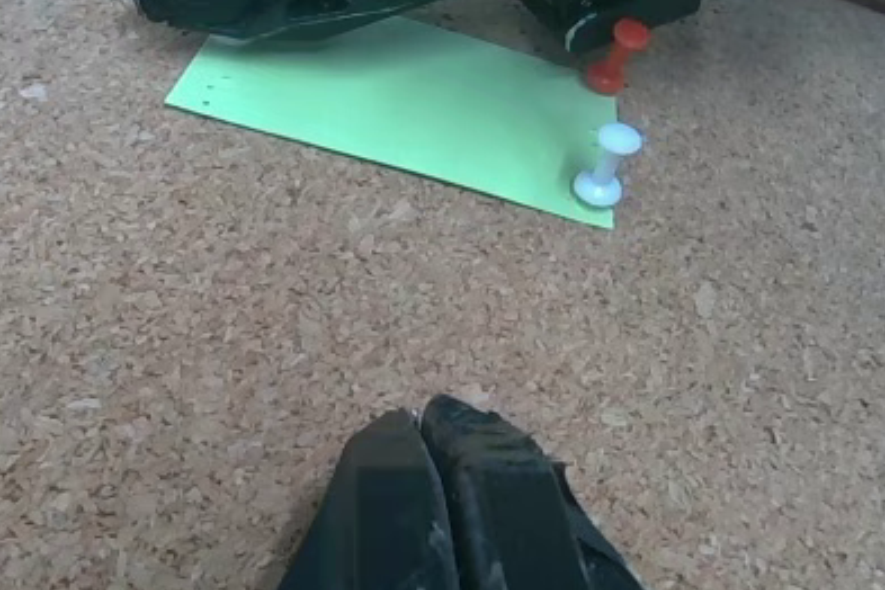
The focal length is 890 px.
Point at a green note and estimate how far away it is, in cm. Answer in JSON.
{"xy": [401, 104], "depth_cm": 15.6}
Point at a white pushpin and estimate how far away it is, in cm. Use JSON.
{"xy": [604, 167], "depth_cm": 14.1}
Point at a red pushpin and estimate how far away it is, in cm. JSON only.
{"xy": [615, 52], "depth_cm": 16.9}
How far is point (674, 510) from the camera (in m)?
0.111
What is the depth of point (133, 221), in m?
0.126
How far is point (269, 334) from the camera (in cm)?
11.7
